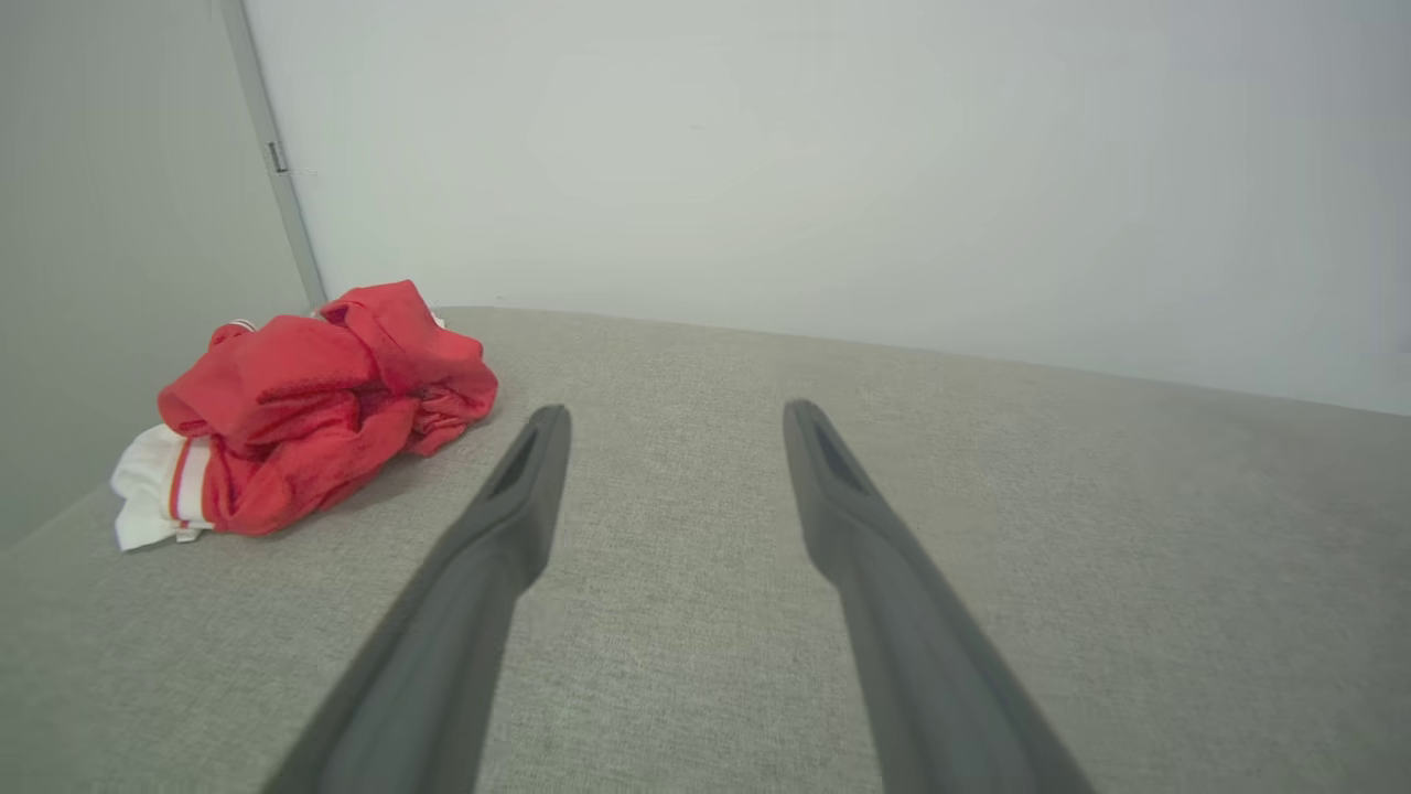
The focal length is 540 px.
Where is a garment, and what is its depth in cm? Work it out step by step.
Position in the image: (311, 395)
Edges: (257, 331), (333, 504)
Apparent size = sqrt((333 - 257)**2 + (504 - 331)**2) = 189 px
Real size ~ 10.0 cm
Depth = focal length * real size / apparent size = 540 * 10.0 / 189 = 28.6 cm
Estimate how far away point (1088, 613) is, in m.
0.237
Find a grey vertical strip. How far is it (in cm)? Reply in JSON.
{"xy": [267, 117], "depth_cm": 65.7}
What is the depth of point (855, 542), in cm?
7.3
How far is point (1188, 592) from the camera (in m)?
0.248
